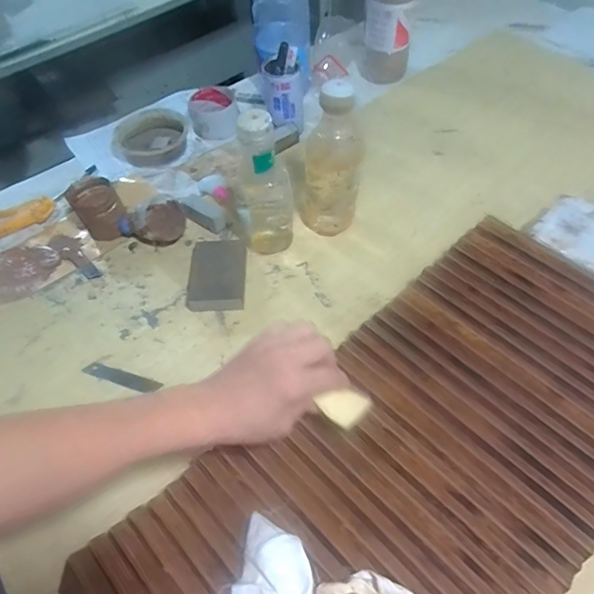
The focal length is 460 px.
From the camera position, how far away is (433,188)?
2.258 ft

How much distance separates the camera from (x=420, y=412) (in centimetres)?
45.4

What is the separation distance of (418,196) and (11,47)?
3.058ft

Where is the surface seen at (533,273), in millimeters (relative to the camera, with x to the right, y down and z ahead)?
(280, -28, 543)

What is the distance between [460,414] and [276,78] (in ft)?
1.856

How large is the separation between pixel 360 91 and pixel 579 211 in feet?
1.541

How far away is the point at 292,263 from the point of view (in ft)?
2.093

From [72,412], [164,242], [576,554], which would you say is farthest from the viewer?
[164,242]

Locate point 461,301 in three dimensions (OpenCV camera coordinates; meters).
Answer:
(0.186, 0.005, 0.520)

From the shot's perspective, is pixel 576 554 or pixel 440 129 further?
pixel 440 129

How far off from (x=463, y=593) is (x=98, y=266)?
57.8 centimetres

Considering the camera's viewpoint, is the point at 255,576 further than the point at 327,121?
No

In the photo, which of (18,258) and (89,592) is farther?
(18,258)

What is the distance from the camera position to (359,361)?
1.615 ft

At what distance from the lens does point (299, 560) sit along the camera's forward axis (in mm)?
363

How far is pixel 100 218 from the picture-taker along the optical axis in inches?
25.95

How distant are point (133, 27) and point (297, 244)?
2.750 ft

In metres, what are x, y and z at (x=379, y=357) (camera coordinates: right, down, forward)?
(0.089, 0.065, 0.493)

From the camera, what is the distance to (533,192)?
678 millimetres

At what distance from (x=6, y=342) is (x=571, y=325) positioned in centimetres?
68.2

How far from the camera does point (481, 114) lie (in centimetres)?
77.2

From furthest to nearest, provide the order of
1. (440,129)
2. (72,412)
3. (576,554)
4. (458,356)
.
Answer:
(440,129) → (458,356) → (576,554) → (72,412)

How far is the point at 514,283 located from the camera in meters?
0.533
